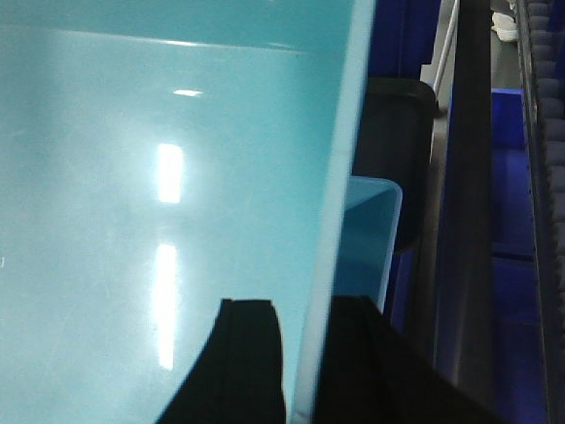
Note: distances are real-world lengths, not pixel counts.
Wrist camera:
- Compute the norm of the vector from the point at 249,33 to the point at 13,61.
- Around 11.2 cm, point to point.
- How distant is the point at 365,102 from the point at 416,392?
- Roughly 49.1 cm in a straight line.
- Let me know the depth of the point at 40,414.
- Roughly 19.1 cm from the viewpoint.
- At what distance from the camera does the point at 249,33 appear?
- Maybe 20.7 cm.
- Tell me by how much the point at 365,102 is farther from the camera than the point at 416,392.
- It's 46.3 cm farther away.
- How far off is the point at 374,33 from whoever took this picture?
- Estimated at 51.4 cm.
- From the camera, how far is the point at 259,130?
- About 20.4 cm from the camera.
